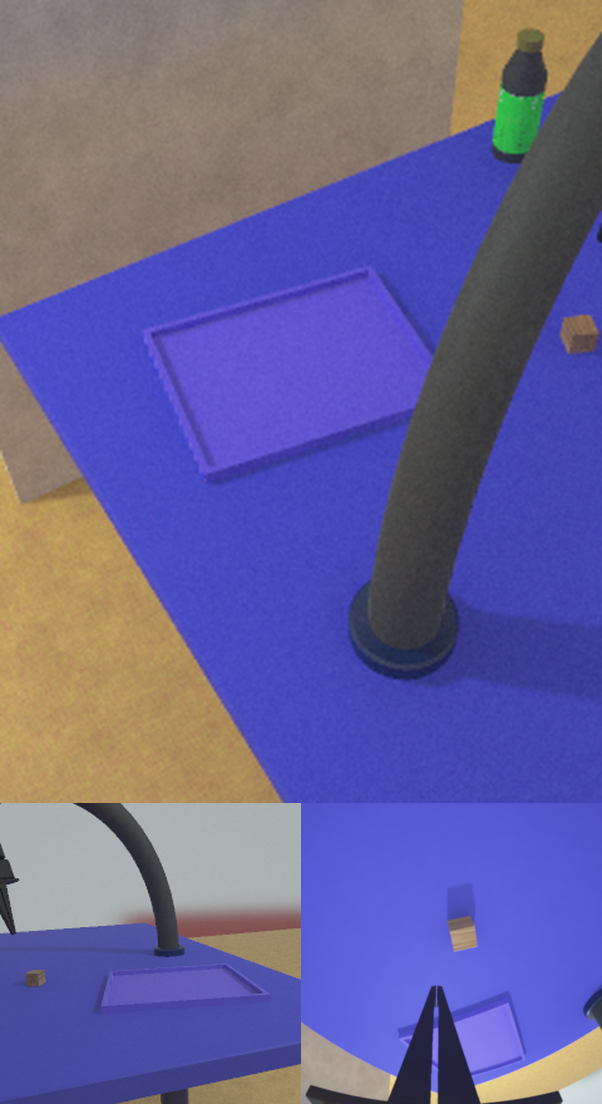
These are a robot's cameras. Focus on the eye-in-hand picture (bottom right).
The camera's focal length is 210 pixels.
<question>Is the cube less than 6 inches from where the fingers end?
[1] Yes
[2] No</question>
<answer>1</answer>
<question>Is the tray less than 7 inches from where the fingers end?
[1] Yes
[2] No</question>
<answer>2</answer>
